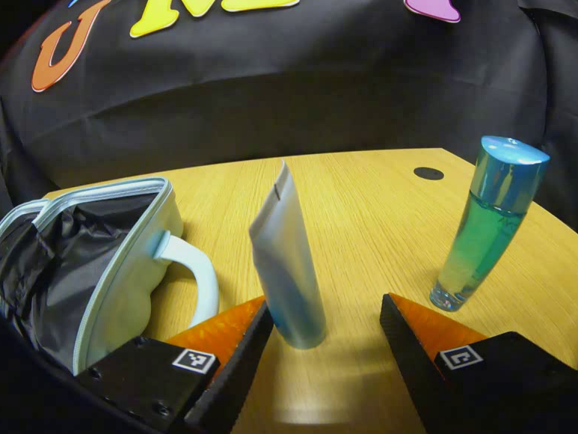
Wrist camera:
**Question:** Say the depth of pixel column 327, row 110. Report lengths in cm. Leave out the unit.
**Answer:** 41.3

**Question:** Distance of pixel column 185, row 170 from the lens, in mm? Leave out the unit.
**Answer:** 459

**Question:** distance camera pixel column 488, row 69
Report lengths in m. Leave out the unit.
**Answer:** 0.314

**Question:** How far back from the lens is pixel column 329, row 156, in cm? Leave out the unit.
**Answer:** 44.5

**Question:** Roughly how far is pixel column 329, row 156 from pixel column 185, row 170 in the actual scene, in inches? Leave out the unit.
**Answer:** 11.9

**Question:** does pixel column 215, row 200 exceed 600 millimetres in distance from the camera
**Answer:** no

